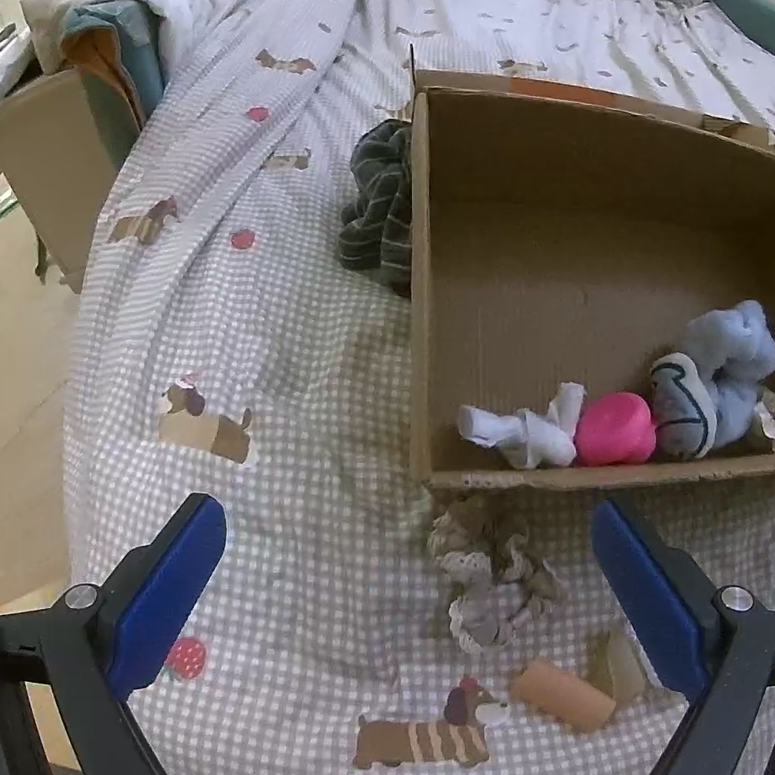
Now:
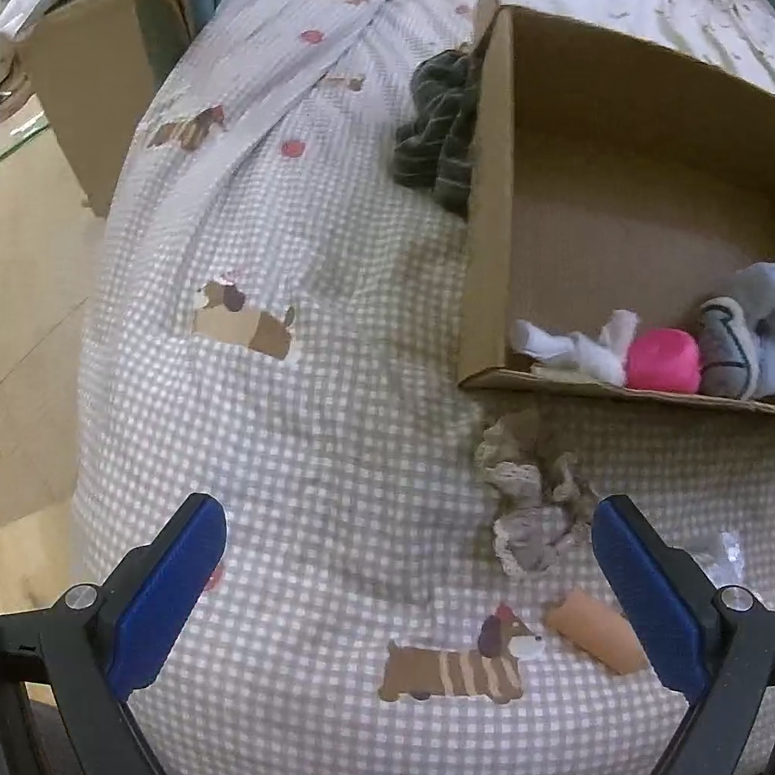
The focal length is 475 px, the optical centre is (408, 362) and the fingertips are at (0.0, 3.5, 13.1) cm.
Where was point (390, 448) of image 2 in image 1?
[346, 544]
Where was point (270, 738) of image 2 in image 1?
out of view
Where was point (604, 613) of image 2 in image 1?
[567, 678]
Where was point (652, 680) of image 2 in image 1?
[620, 733]
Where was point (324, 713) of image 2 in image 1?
out of view
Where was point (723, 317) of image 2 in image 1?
[675, 375]
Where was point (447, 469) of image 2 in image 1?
[400, 560]
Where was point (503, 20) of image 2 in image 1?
[420, 104]
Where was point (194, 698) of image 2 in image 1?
[191, 771]
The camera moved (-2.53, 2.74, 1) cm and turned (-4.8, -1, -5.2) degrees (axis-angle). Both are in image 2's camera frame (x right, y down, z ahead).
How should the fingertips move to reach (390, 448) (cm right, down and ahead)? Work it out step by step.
Same point in image 1: (346, 544)
Lens distortion: too large to triangulate
Depth ≈ 21.6 cm
Right of the camera = (x - centre x) × depth / focal length = (390 - 408) × 21.6 / 475 = -0.8 cm
Down from the camera = (y - centre y) × depth / focal length = (448 - 362) × 21.6 / 475 = 3.9 cm
From the fingertips = (right, down, depth) - fingertips = (-0.8, 3.9, 21.6) - (0.0, 3.5, 13.1) = (-0.8, 0.4, 8.5) cm
Would the fingertips close on that exact spot? no
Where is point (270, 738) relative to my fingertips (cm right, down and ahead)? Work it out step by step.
Same point in image 1: out of view, so can't triangulate
Depth ≈ 14.6 cm
Right of the camera ≈ -5.8 cm
Down from the camera ≈ 15.7 cm
From the fingertips = (right, down, depth) - fingertips = (-5.8, 15.7, 14.6) - (0.0, 3.5, 13.1) = (-5.8, 12.2, 1.5) cm
Would the fingertips close on that exact spot? no
